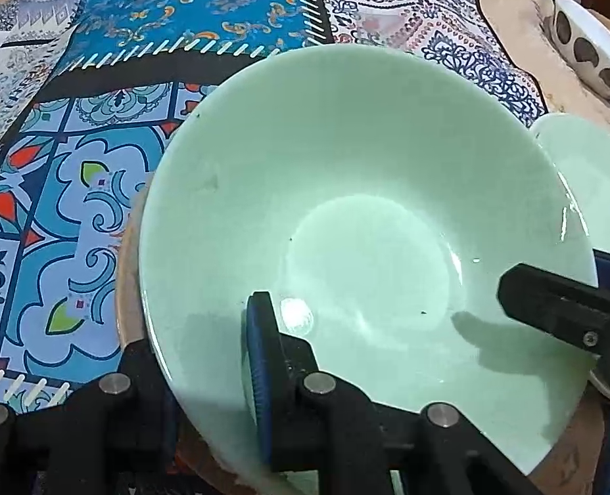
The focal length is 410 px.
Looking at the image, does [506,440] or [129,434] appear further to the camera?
[506,440]

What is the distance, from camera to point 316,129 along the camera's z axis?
0.132 meters

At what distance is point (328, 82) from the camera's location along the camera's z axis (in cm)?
12.7

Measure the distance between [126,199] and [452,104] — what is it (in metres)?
0.141

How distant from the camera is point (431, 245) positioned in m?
0.152

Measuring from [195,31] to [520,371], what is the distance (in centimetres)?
24.2

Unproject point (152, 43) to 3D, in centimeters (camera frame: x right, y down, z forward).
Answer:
(-8.9, -12.3, 20.8)

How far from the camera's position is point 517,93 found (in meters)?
0.242

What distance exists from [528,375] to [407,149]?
93 millimetres

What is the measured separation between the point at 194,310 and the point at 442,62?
247mm

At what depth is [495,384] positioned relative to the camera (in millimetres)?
124

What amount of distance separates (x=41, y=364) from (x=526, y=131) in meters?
0.205

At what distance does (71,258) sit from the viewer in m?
0.150

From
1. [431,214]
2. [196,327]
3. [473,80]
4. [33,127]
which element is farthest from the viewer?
[473,80]

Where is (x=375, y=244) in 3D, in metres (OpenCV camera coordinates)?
(0.026, -0.001, 0.149)

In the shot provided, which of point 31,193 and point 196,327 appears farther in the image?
point 31,193

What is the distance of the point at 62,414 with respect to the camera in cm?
6.3

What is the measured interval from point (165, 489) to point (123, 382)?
7.8 cm

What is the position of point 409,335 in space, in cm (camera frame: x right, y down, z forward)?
(3.9, 3.2, 14.1)

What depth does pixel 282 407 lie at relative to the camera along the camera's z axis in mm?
76

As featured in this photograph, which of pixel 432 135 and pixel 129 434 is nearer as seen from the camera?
pixel 129 434

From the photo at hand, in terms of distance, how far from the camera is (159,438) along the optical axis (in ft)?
0.220

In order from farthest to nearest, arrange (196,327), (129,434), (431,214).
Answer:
(431,214), (196,327), (129,434)
